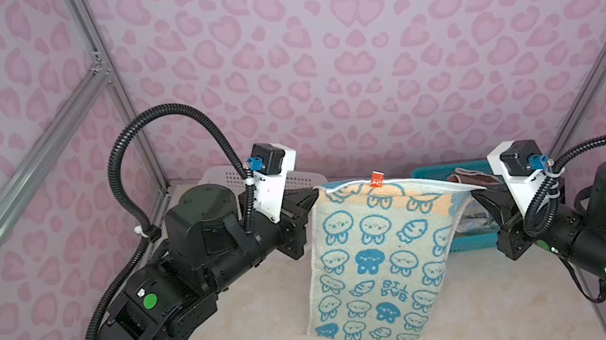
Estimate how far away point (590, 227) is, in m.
0.401
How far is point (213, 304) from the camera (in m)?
0.423
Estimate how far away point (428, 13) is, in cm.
89.8
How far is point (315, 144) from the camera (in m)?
1.165
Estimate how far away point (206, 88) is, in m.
1.030
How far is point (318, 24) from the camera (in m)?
0.917
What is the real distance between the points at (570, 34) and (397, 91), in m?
0.413
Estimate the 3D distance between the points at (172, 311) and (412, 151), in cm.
92.2
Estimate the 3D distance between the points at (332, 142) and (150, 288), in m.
0.824
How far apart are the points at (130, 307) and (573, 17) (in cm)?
104.3
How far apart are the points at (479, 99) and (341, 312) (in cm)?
67.9
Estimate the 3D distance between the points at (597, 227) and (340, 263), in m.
0.384
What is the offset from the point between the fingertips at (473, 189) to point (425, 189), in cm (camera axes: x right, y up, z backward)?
-7.2, 0.0, 1.6
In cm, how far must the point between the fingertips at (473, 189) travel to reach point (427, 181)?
7.6
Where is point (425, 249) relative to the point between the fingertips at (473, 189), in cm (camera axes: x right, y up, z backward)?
-5.0, -9.1, -7.7
